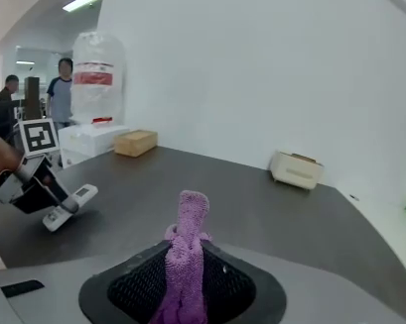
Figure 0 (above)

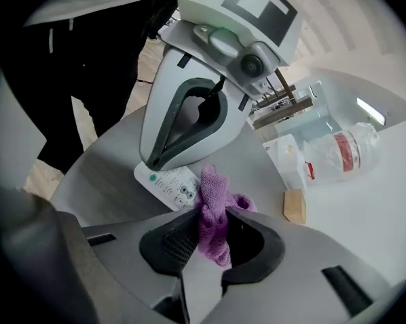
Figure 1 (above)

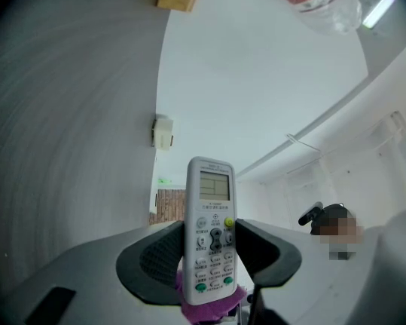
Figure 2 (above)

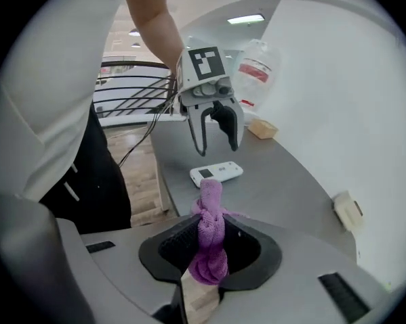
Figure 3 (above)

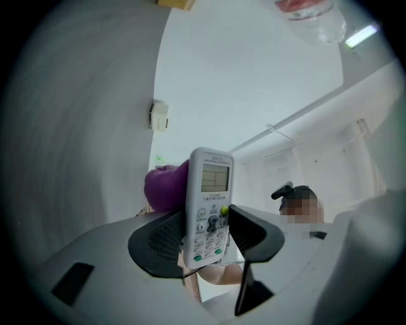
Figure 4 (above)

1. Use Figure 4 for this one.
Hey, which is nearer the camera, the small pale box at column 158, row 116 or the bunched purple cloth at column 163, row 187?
The bunched purple cloth.
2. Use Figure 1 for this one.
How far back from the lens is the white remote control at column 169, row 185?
0.127 meters.
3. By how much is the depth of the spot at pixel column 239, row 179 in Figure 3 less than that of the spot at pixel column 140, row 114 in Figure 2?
0.135 meters.
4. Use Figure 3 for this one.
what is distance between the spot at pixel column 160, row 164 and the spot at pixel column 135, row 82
2.114 meters.
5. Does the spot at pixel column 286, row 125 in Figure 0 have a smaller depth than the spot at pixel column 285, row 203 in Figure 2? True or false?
True.
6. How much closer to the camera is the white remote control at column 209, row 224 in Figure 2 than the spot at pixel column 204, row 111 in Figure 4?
0.729 meters.
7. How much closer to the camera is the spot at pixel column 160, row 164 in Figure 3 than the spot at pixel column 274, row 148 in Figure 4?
1.404 meters.
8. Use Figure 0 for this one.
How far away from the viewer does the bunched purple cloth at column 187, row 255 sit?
0.084 meters.
